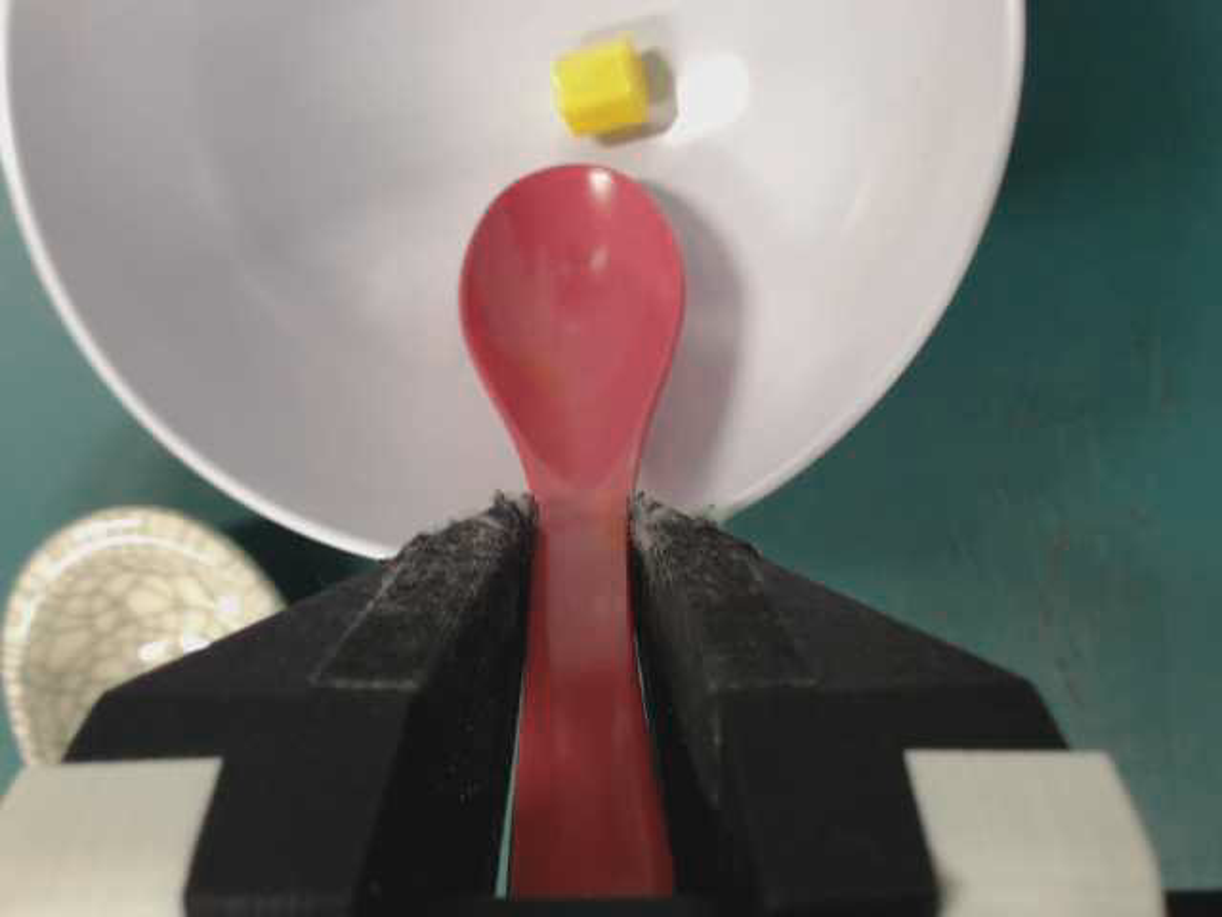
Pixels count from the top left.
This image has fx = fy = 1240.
Hey, how wide's the block near (x=602, y=86)? Use a full sentence.
For the block near (x=602, y=86), the width is 0.7 inches.

what is distance between the bowl near (x=251, y=230) and the block near (x=602, y=86)
Use a full sentence.
The distance separating the bowl near (x=251, y=230) and the block near (x=602, y=86) is roughly 2.7 inches.

